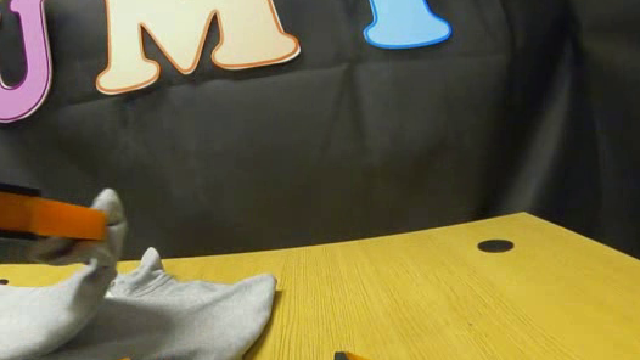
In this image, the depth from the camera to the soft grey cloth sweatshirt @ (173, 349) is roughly 290 mm.
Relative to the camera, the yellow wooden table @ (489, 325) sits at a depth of 317 mm.
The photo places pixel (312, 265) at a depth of 553 mm.
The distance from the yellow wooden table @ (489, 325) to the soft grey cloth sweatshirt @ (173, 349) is 288 mm.
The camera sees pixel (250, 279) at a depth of 455 mm.
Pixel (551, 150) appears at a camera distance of 674 mm.
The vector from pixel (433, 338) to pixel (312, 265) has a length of 268 mm.
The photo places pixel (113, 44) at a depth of 600 mm.
